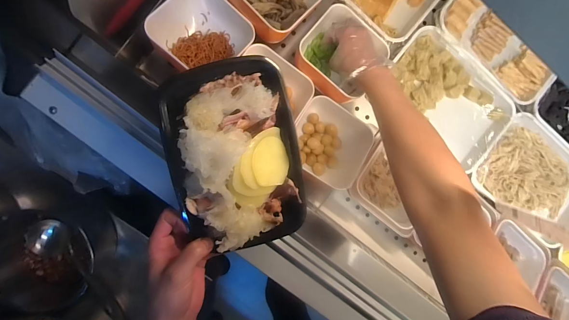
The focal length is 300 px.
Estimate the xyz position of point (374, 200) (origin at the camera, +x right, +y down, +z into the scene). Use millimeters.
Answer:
(192, 87, 629)

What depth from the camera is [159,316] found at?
32.6 centimetres

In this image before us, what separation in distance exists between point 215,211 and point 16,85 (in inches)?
13.19

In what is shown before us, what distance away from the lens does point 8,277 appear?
0.479 meters

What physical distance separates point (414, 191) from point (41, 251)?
2.032 ft

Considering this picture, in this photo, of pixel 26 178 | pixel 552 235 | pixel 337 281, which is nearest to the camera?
pixel 552 235

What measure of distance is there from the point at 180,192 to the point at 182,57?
353 mm

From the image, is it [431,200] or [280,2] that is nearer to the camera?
[431,200]

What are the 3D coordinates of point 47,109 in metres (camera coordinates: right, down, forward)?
(-0.337, -0.072, 0.421)

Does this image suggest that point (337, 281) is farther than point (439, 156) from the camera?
Yes

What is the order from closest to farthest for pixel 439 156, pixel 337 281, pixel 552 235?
pixel 552 235
pixel 439 156
pixel 337 281

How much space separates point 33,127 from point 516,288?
67.3 cm

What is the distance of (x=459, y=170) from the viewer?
1.216 ft

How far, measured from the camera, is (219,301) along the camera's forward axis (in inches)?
57.23

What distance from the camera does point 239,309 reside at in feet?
4.820

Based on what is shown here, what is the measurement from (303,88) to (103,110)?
352 mm

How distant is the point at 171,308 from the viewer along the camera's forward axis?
325 millimetres

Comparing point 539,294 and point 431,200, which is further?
point 539,294

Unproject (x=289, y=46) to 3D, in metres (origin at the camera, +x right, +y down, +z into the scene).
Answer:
(0.011, -0.242, 0.634)

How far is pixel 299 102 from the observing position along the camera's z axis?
607mm

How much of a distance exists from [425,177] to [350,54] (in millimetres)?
257

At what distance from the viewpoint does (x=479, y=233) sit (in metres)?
0.314

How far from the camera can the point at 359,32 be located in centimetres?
52.7
